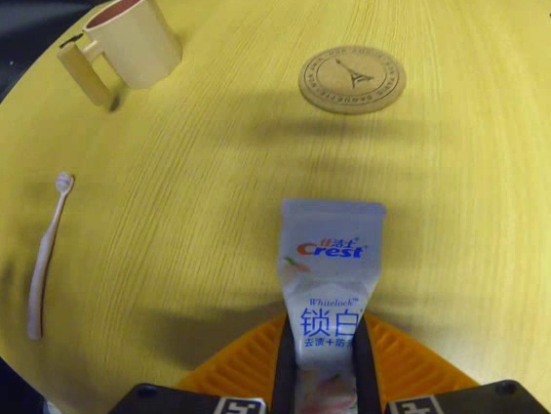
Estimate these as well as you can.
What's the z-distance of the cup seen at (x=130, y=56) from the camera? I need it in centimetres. 24.1cm
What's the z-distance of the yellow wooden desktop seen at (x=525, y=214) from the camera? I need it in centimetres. 18.4cm
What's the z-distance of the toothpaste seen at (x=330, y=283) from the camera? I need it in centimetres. 12.0cm
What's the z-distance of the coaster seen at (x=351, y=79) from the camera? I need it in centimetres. 25.6cm
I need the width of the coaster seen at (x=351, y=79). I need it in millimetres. 92mm
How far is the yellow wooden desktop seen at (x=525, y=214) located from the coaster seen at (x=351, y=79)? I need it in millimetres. 184mm
